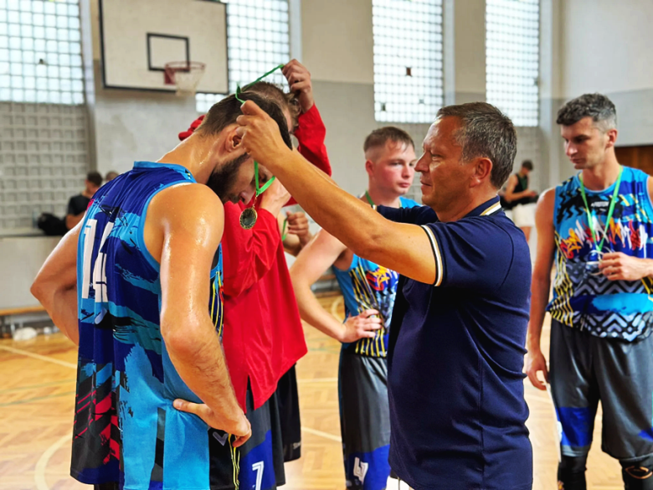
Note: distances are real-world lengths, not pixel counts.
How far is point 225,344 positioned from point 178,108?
28.0ft

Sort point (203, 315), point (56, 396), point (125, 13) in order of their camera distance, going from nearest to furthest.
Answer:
point (203, 315), point (56, 396), point (125, 13)

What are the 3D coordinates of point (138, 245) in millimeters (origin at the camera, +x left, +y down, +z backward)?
(456, 0, -1552)

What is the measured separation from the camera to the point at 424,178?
1.89 metres

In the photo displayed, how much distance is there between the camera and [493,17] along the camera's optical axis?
1509 cm

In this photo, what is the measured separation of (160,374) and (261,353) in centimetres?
66

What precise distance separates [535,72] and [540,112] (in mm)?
1017

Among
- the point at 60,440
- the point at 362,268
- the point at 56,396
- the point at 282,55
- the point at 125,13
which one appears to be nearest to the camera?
the point at 362,268

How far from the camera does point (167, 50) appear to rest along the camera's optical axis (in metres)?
9.72

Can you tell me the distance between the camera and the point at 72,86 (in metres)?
9.47

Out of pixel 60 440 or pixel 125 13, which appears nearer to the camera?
pixel 60 440

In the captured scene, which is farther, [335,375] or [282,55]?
[282,55]

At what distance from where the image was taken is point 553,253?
3.28 meters

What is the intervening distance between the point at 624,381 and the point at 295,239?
1.77 meters

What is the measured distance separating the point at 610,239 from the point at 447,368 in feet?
5.49

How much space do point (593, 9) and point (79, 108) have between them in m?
12.2

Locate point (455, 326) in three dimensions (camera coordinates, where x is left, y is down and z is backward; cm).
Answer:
(-35, 22, -176)

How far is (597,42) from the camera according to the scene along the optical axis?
603 inches

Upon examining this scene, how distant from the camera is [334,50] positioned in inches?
469

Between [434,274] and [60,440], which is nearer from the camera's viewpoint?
[434,274]

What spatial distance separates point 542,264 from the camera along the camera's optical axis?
10.9ft

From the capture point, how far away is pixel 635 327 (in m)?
2.97

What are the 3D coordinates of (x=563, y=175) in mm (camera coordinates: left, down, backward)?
(-5867, -1724, -15859)
